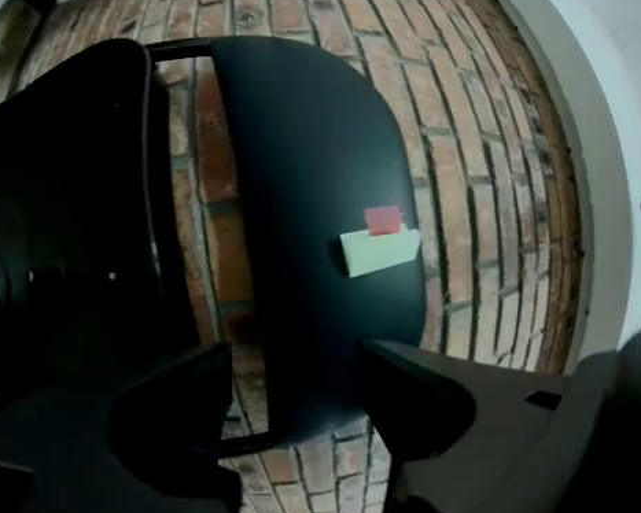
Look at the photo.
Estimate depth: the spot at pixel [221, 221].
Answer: around 20.9 cm
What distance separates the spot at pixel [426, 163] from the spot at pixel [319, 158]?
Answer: around 15.3 cm
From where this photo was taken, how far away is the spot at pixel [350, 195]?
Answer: around 17.8 cm
